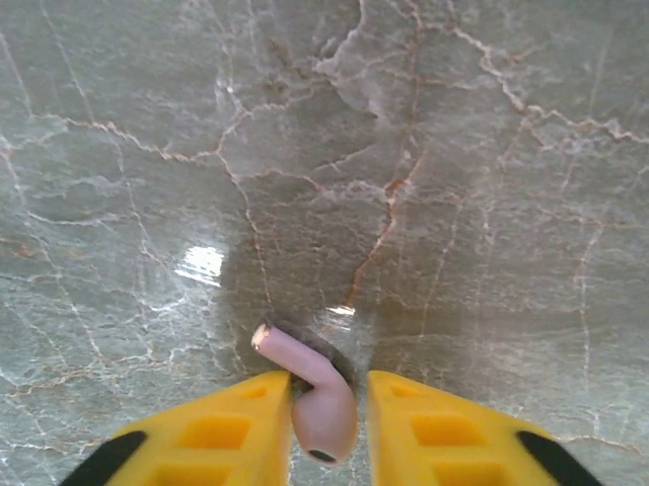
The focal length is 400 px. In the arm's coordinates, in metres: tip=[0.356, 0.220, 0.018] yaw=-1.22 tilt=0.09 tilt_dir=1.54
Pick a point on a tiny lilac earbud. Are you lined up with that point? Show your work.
Tiny lilac earbud: pixel (326, 415)
Where the gripper would land: (330, 388)
Error right in the picture ≈ -0.001 m
Error up in the picture ≈ 0.001 m
Picture right, in the arm's axes = (cos(yaw), sin(yaw)) = (cos(-1.22), sin(-1.22)) = (0.344, -0.939)
Picture up, in the arm's axes = (-sin(yaw), cos(yaw)) = (0.939, 0.344)
Move = error right × picture right + error up × picture up = -0.001 × (0.344, -0.939) + 0.001 × (0.939, 0.344) = (0.001, 0.001) m
New position = tip + move = (0.356, 0.220) + (0.001, 0.001) = (0.357, 0.221) m
Length of the move = √(0.001² + 0.001²) = 0.001 m
Lined up (within 0.02 m)? 0.001 < 0.02, so yes
